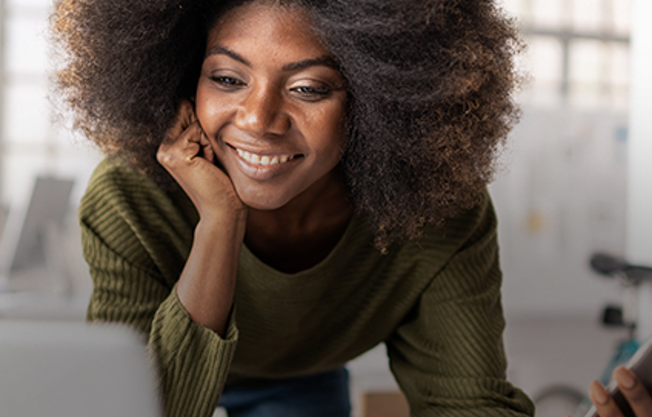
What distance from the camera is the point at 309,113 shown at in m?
1.07

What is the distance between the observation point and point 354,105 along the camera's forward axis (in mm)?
1125

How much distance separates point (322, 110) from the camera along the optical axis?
1079mm

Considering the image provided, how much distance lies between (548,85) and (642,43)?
270 cm

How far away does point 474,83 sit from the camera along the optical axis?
1.08 meters

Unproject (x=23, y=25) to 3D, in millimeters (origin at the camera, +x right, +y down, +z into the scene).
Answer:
(-1953, -1182, 5935)

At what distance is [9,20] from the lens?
19.4ft

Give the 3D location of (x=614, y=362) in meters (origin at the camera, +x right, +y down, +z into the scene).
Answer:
(1.15, 0.61, 3.55)

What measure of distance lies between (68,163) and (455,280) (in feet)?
16.7

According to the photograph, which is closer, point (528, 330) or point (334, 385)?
point (334, 385)

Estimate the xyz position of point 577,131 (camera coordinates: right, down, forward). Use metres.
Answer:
(1.35, -0.41, 4.81)

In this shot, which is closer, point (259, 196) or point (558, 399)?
point (259, 196)

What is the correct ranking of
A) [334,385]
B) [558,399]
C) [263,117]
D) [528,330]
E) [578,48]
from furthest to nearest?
[578,48], [528,330], [558,399], [334,385], [263,117]

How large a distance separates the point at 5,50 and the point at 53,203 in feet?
9.84

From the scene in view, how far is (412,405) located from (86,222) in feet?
1.66

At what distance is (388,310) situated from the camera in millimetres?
1264

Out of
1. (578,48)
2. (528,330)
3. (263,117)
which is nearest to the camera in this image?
(263,117)

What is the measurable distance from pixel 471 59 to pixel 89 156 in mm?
4980

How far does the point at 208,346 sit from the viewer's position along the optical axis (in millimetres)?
1021

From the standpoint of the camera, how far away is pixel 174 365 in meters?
1.01

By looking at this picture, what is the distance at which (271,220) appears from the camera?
50.0 inches

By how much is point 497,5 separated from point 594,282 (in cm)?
388

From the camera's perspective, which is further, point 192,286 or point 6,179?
point 6,179
